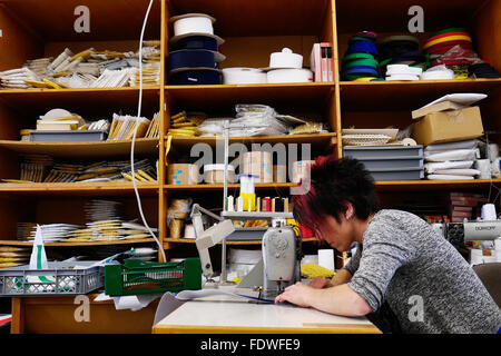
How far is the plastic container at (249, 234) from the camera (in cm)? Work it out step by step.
Opposite edges: (227, 236), (263, 236)
Actual size ≈ 22.5 cm
Size in the image = 263 - 227 = 36 px
Focal length ≈ 410 px
Distance = focal length · actual size / size in the image = 410 · 22.5 / 36 = 256.2 cm
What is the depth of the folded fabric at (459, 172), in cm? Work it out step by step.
Opposite edges: (433, 173), (479, 172)
Actual size ≈ 28.5 cm
Size in the image = √((479 - 433)² + (173 - 172)²) = 46 px
Distance = focal length · actual size / size in the image = 410 · 28.5 / 46 = 254.0 cm
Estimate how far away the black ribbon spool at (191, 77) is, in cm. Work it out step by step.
Opposite edges: (167, 77), (222, 76)
Actual size ≈ 36.2 cm
Size in the image = √((222 - 167)² + (77 - 76)²) = 55 px
Distance = focal length · actual size / size in the image = 410 · 36.2 / 55 = 269.9 cm
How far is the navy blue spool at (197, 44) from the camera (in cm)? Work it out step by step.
Opposite edges: (172, 44), (218, 45)
Actual size ≈ 31.8 cm
Size in the image = √((218 - 172)² + (45 - 44)²) = 46 px
Distance = focal length · actual size / size in the image = 410 · 31.8 / 46 = 283.4 cm
